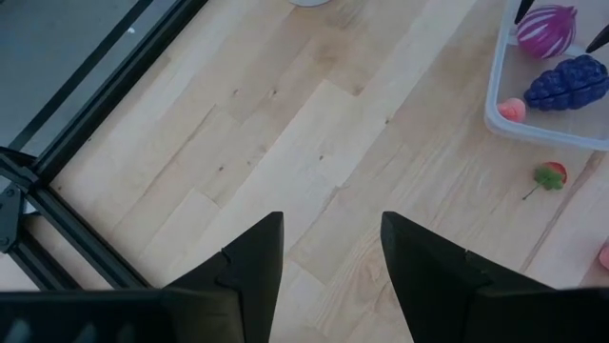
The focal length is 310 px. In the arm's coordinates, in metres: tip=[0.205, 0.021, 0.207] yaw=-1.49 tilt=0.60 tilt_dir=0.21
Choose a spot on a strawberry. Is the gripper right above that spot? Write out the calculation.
Strawberry: pixel (550, 171)
Where the gripper would land: (337, 243)
Offset right in the picture ~ 0.208 m
Offset up in the picture ~ 0.064 m
Picture right, in the arm's axes = (cos(yaw), sin(yaw)) = (cos(-1.49), sin(-1.49)) = (0.081, -0.997)
Picture up, in the arm's axes = (-sin(yaw), cos(yaw)) = (0.997, 0.081)
Move = offset right * picture right + offset up * picture up = 0.208 * (0.081, -0.997) + 0.064 * (0.997, 0.081) = (0.081, -0.202) m
New position = tip + move = (0.205, 0.021) + (0.081, -0.202) = (0.286, -0.181) m
Distance to move = sqrt(0.081**2 + (-0.202)**2) = 0.218 m
Lined up (within 0.02 m)? 0.218 >= 0.02, so no
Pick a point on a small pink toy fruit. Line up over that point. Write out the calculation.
Small pink toy fruit: pixel (512, 109)
Where the gripper would land: (337, 243)
Offset right in the picture ~ 0.178 m
Offset up in the picture ~ 0.128 m
Picture right, in the arm's axes = (cos(yaw), sin(yaw)) = (cos(-1.49), sin(-1.49)) = (0.081, -0.997)
Picture up, in the arm's axes = (-sin(yaw), cos(yaw)) = (0.997, 0.081)
Move = offset right * picture right + offset up * picture up = 0.178 * (0.081, -0.997) + 0.128 * (0.997, 0.081) = (0.142, -0.167) m
New position = tip + move = (0.205, 0.021) + (0.142, -0.167) = (0.347, -0.146) m
Distance to move = sqrt(0.142**2 + (-0.167)**2) = 0.219 m
Lined up before moving (within 0.02 m)? 0.219 >= 0.02, so no
